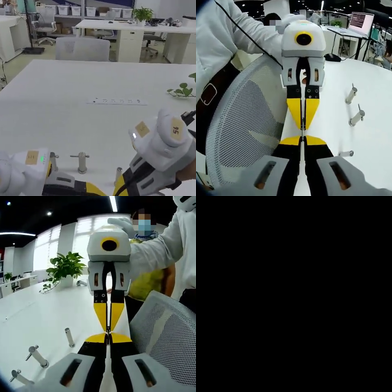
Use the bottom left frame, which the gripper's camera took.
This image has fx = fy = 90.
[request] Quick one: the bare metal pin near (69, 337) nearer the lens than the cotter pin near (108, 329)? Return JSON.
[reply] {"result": false}
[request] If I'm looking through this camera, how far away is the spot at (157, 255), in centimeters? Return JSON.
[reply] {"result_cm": 21.3}
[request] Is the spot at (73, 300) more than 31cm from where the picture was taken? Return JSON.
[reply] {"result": true}
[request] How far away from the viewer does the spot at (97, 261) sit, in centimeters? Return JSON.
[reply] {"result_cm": 15.7}
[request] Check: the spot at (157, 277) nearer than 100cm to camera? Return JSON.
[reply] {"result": true}
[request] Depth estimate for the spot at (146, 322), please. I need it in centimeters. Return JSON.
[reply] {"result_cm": 23.6}
